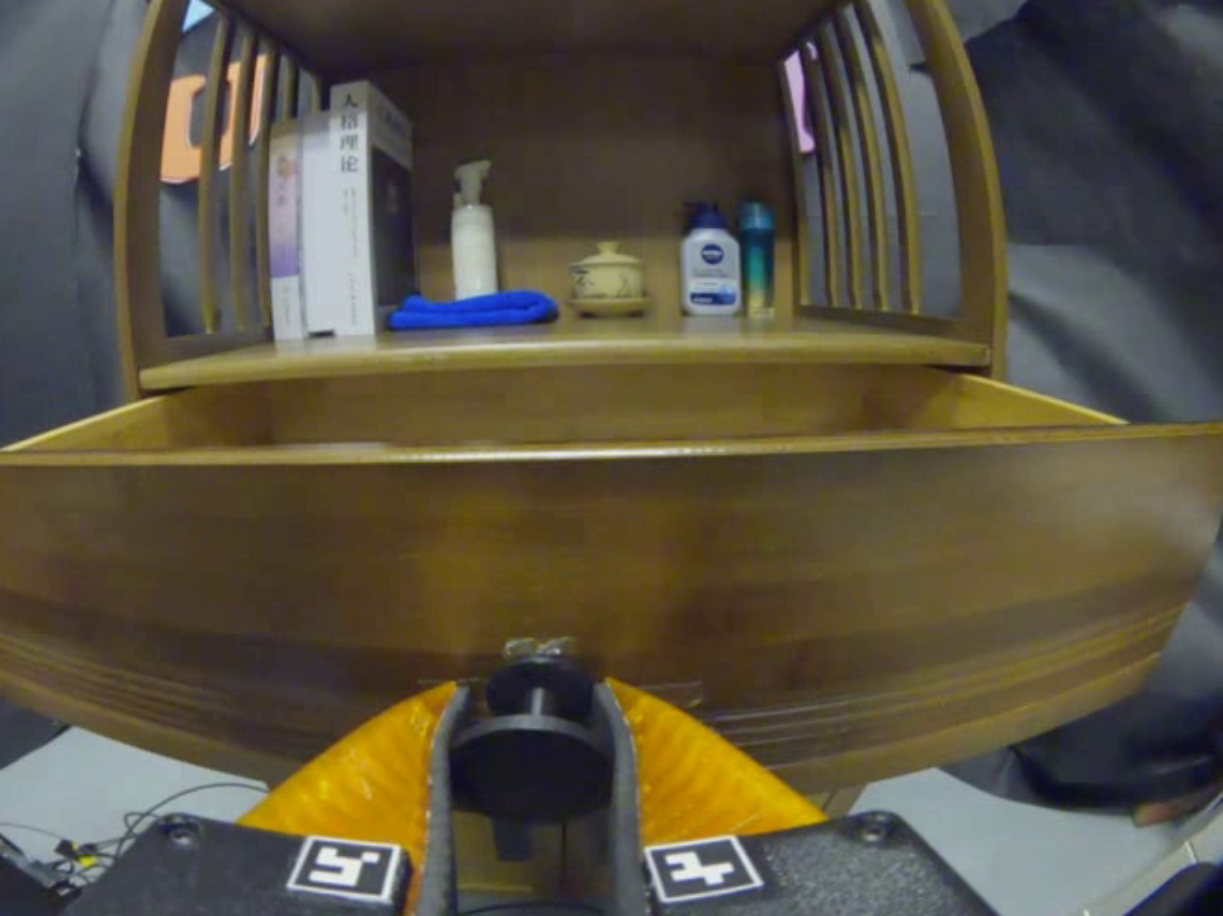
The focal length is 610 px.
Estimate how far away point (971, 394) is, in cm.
26.7
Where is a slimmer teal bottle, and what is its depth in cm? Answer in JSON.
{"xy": [757, 259], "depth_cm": 58.8}
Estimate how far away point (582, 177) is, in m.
0.589
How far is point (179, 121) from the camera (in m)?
0.851
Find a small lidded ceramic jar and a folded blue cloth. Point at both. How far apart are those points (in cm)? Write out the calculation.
Small lidded ceramic jar: at (606, 277), depth ≈ 54.8 cm
Folded blue cloth: at (473, 313), depth ≈ 49.3 cm
Offset in the image plane ≈ 13.2 cm
Depth offset = 54.8 − 49.3 = 5.5 cm
Straight-line distance = √(offset in the image plane² + depth offset²) = √(13.2² + 5.5²) = 14.3 cm
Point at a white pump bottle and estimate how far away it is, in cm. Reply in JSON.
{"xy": [473, 233], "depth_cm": 56.6}
